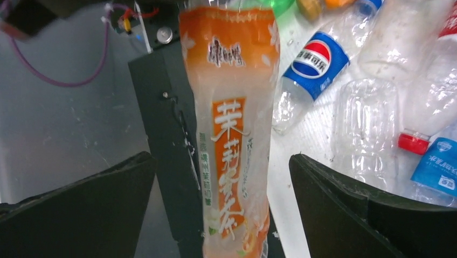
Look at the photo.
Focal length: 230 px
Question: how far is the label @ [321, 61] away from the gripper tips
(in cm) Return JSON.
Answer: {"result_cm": 22.2}

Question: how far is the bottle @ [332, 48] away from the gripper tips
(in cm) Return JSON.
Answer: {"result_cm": 24.0}

